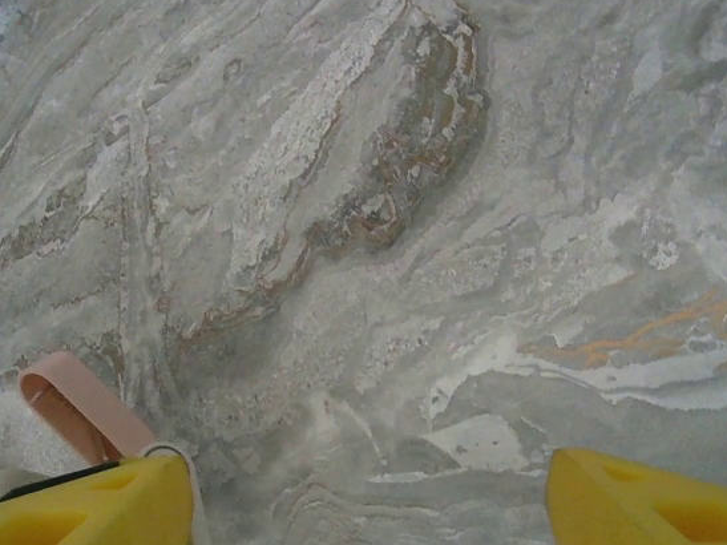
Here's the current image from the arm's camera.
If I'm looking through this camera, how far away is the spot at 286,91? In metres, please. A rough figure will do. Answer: 0.27 m
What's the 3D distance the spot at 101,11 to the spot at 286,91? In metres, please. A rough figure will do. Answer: 0.22 m
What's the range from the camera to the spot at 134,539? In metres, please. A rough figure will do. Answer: 0.07 m
